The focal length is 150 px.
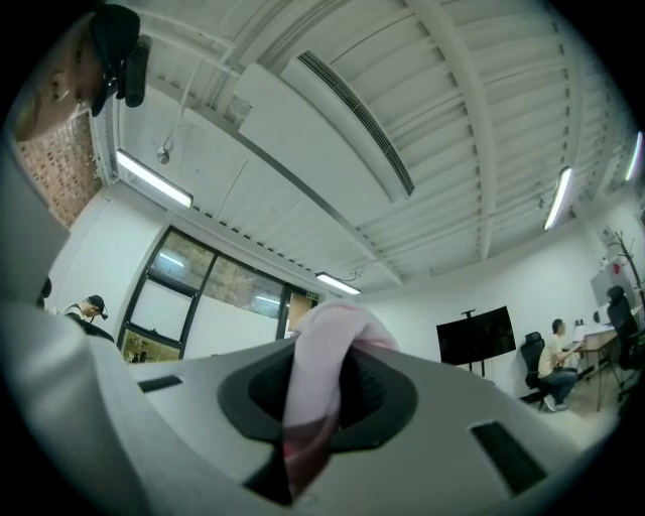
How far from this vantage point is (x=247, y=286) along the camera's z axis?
109.87 inches

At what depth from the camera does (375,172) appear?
117.5 cm

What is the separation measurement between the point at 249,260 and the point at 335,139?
2525 millimetres

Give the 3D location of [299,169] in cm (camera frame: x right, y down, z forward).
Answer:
(-18.4, -74.3, 119.6)

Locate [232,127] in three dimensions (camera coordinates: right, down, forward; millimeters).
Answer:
(-852, -1236, 1070)

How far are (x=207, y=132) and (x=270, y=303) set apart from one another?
301.0cm

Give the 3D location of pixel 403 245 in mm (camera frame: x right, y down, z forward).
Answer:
(1409, -186, 2412)

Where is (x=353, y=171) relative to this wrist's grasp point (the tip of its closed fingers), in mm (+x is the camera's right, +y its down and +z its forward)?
(273, -757, 1051)

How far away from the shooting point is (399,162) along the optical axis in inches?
41.55

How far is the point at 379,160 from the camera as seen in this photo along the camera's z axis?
105.1cm

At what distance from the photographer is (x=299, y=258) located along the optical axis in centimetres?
306.1

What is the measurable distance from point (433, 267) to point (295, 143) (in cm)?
351.8

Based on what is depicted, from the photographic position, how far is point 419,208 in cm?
174.0

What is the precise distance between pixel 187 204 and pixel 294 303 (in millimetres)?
2825

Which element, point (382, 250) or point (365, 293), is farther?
point (365, 293)

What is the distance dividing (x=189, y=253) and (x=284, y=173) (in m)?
2.20

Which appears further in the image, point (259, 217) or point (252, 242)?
point (252, 242)

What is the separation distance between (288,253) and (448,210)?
2.76m

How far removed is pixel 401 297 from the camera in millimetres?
3174

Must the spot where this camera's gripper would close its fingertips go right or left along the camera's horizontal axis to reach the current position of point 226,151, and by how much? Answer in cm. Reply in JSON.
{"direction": "left", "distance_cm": 100.8}

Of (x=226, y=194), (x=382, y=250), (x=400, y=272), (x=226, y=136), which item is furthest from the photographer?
(x=400, y=272)

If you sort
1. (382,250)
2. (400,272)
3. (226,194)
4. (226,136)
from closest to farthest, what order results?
(226,136) < (226,194) < (382,250) < (400,272)

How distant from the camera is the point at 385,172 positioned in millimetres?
1146

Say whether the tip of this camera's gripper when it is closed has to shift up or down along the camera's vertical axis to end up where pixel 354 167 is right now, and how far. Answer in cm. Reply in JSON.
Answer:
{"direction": "up", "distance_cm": 77.5}

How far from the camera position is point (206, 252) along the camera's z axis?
2375 millimetres

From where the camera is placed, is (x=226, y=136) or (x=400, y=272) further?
(x=400, y=272)

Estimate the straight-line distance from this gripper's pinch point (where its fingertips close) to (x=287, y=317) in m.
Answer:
3.40
